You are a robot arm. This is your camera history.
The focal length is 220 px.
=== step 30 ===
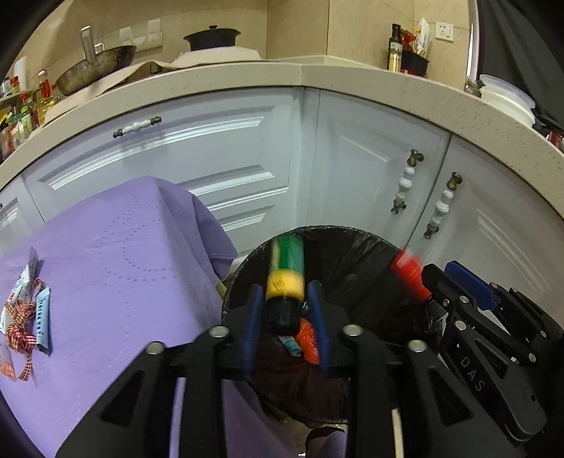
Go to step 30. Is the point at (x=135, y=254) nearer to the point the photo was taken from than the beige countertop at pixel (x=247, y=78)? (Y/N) Y
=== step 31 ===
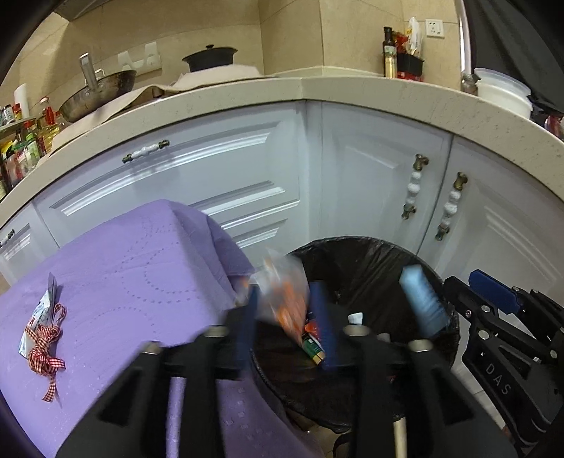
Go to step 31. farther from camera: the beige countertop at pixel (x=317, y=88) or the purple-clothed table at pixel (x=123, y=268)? the beige countertop
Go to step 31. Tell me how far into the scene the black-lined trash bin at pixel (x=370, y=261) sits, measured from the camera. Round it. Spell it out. thirty-three centimetres
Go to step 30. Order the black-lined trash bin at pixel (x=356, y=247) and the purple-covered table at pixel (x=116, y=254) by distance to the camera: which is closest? the purple-covered table
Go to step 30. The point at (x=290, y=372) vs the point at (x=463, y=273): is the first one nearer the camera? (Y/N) N
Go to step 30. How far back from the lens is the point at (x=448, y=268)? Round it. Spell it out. fourteen centimetres
